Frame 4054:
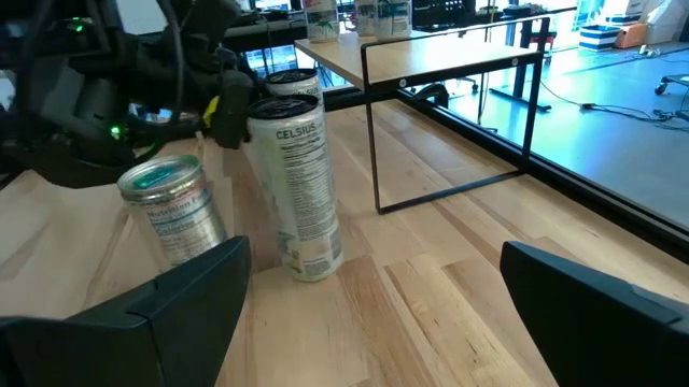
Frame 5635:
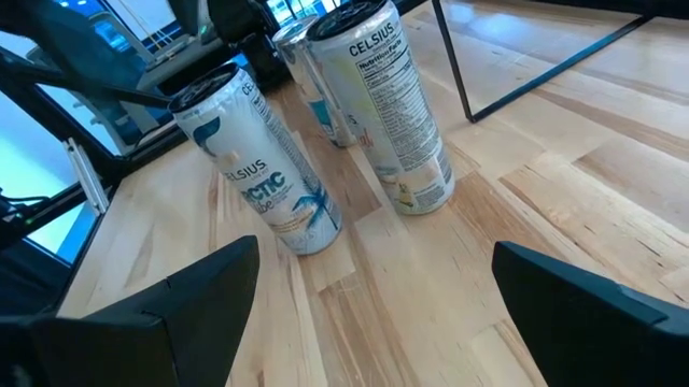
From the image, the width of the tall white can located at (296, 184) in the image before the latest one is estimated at 5.3 cm.
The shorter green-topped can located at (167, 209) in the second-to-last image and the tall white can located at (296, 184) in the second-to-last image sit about 8.8 cm from each other.
